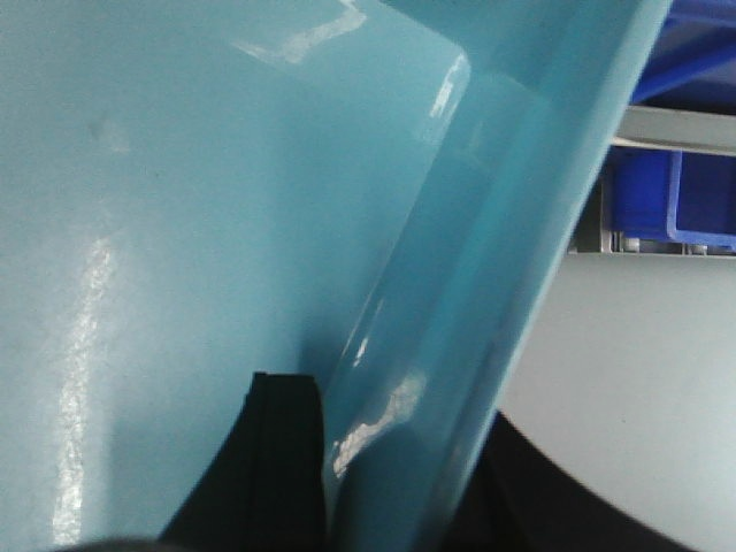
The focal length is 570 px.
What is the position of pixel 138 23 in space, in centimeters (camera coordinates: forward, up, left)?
(14.1, 5.8, 5.6)

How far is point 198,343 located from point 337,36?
0.089 meters

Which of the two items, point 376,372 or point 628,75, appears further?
point 376,372

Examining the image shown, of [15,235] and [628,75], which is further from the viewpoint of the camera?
[15,235]

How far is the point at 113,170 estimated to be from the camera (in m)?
0.143

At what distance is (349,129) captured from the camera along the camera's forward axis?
154 millimetres

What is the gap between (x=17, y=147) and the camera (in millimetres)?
136

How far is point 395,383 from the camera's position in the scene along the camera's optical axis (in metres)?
0.119

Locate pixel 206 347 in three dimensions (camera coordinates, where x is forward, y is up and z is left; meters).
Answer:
(0.152, -0.024, 0.043)

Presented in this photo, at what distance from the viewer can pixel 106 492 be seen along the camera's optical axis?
0.151 meters

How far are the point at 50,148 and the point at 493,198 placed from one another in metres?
0.106

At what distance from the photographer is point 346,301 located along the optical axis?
15.7cm

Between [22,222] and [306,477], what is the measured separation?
0.338 ft

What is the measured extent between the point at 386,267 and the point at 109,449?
0.086 metres

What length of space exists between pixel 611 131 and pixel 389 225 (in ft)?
0.261

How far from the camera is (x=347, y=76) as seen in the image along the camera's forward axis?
152mm

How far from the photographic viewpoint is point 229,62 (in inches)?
5.76

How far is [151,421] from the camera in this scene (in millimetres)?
150

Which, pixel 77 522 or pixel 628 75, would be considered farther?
pixel 77 522

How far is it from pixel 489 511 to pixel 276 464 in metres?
0.030

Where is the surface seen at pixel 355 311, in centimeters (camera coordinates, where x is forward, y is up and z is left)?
(15.8, -1.5, 0.3)
